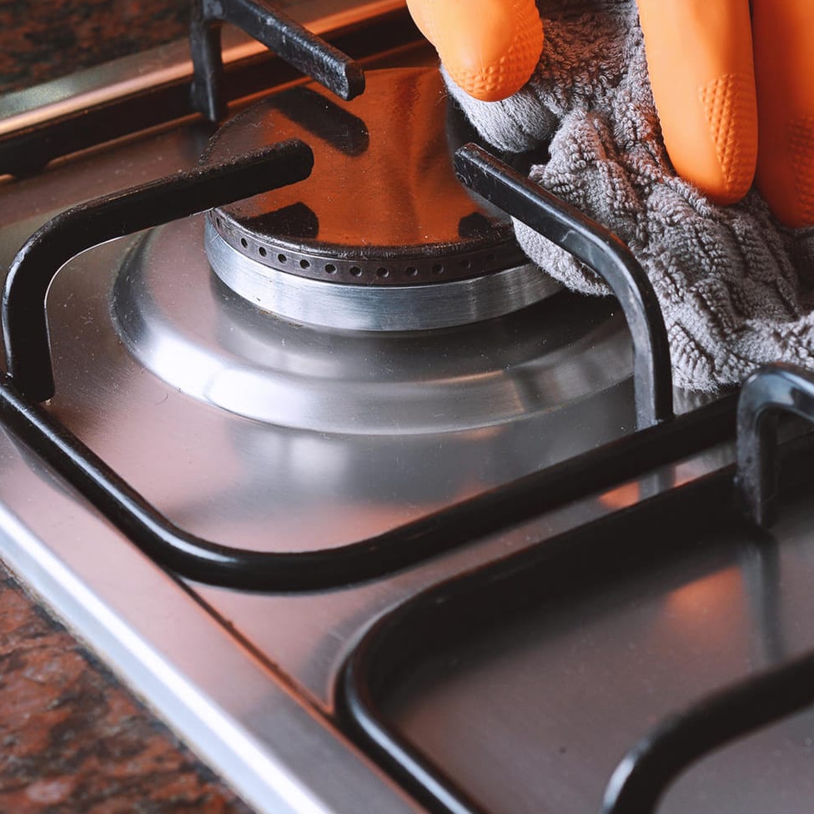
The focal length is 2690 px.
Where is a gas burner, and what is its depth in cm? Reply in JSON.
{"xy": [361, 363], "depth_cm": 73.0}
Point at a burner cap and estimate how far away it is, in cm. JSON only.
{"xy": [367, 215], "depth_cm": 74.7}
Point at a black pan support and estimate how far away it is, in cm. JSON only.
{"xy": [143, 217], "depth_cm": 72.3}
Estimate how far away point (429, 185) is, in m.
0.760
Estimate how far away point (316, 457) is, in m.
0.698
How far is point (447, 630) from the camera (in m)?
0.633
